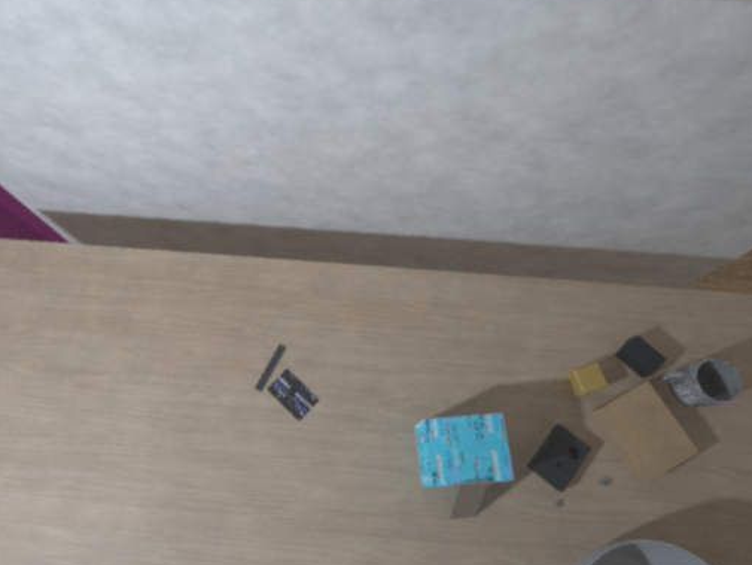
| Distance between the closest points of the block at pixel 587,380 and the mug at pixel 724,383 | 0.10 m |
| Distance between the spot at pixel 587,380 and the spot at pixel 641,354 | 0.11 m |
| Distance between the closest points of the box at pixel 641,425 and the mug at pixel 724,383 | 0.03 m |
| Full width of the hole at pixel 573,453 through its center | 0.02 m |
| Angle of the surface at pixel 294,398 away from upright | 90° |
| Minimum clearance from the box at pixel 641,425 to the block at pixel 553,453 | 0.04 m |
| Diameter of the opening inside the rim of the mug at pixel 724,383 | 0.07 m |
